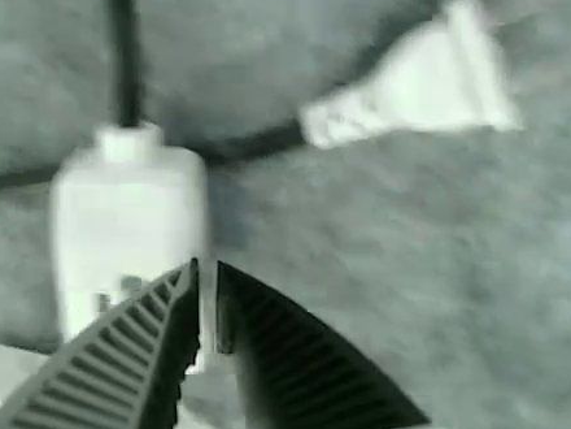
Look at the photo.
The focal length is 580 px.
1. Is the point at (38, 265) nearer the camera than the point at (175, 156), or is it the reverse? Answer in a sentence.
The point at (175, 156) is closest.
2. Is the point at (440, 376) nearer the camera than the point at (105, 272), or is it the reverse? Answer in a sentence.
The point at (105, 272) is closest.
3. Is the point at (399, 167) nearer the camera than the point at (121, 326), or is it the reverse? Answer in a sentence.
The point at (121, 326) is closest.
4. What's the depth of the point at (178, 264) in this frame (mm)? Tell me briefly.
Close to 123 mm.
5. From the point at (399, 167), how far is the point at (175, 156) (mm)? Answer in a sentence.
It's about 48 mm.
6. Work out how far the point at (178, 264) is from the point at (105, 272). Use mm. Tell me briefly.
Best guess: 15 mm.
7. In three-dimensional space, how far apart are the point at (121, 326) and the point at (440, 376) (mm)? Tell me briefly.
Somewhere around 79 mm.
